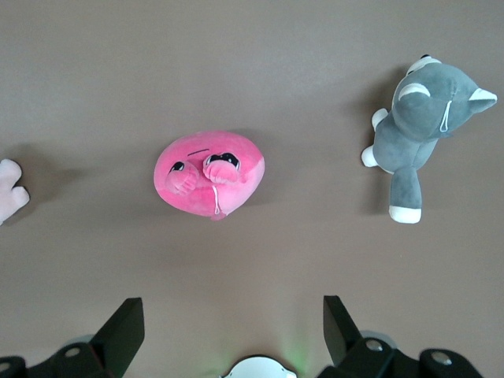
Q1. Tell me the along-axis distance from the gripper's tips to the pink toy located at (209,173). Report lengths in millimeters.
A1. 266 mm.

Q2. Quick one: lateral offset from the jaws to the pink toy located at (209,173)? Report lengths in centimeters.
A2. Looks like 4.8 cm to the left.

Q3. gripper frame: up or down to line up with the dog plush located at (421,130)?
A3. Move the gripper up.

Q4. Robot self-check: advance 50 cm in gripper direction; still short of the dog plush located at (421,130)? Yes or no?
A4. No.

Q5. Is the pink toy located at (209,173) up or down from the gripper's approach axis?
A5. It's up.

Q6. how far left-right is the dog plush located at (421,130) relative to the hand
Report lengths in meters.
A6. 0.273 m to the right or so.

